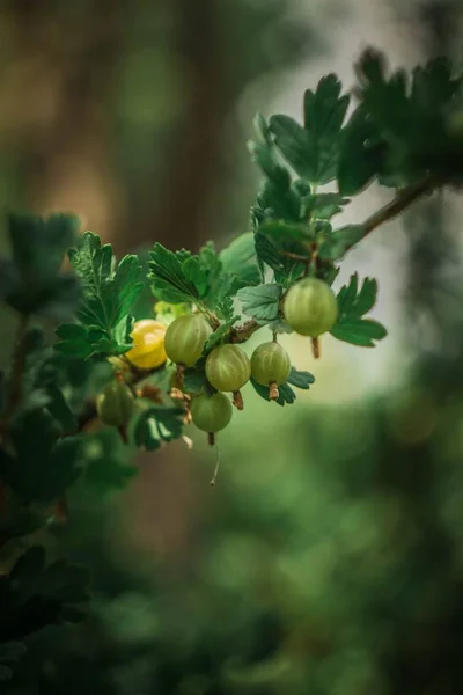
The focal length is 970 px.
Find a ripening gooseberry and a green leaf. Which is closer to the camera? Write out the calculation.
Ripening gooseberry: at (310, 307), depth ≈ 26.2 cm
Green leaf: at (101, 300), depth ≈ 29.4 cm
Depths: 26.2 < 29.4
Closer to the camera: ripening gooseberry
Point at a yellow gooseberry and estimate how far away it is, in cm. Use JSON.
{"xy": [147, 344], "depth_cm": 30.6}
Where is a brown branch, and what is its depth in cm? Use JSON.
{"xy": [369, 227], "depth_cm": 26.4}
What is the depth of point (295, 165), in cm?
27.8
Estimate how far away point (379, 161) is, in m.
0.266
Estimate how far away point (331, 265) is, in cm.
27.6
